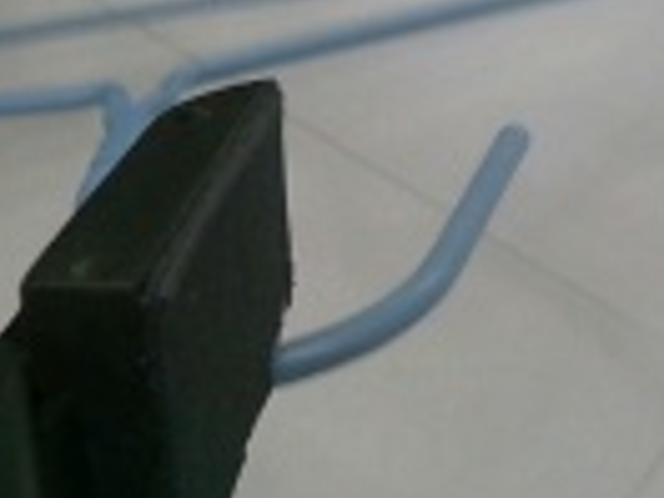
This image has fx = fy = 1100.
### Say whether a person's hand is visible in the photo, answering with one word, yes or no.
No

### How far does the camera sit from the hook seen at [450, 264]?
Roughly 239 mm

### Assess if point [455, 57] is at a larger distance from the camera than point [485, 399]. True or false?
True

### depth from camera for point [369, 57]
Roughly 292 mm

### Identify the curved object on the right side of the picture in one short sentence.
It is a blue, upward-curving rod with a rounded end, like a hook.

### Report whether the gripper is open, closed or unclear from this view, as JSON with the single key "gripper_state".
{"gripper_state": "unclear"}

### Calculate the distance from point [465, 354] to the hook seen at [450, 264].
Roughly 20 mm

